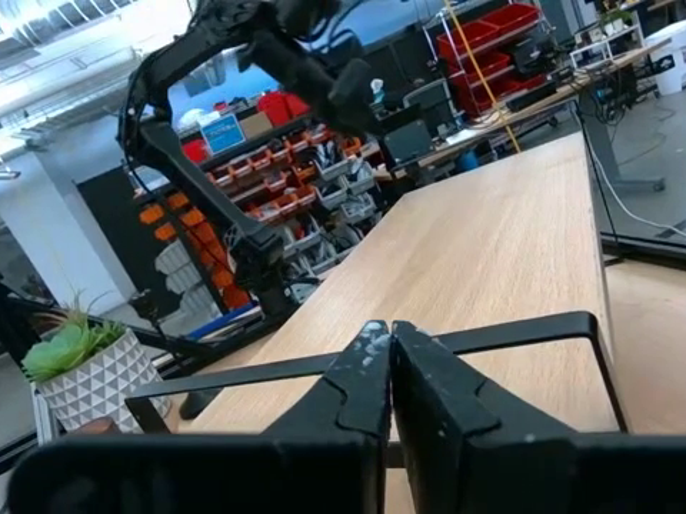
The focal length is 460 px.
Q1. Let me know the depth of the surface at (92, 290). [feet] No need to be exact. Spell it out.
A1. Fifteen feet.

Q2. between the surface at (348, 397) and the surface at (673, 386) which is further from camera
A2. The surface at (673, 386).

Q3. So how far away from us is the surface at (623, 187) in this picture? [feet] No need to be exact. Spell it out.
A3. Ten feet.

Q4. Which is the more faraway one, the surface at (189, 357) or the surface at (202, 126)?
A4. The surface at (202, 126).

Q5. what depth is the surface at (526, 97) at
[feet] No need to be exact. Spell it out.
A5. Nine feet.

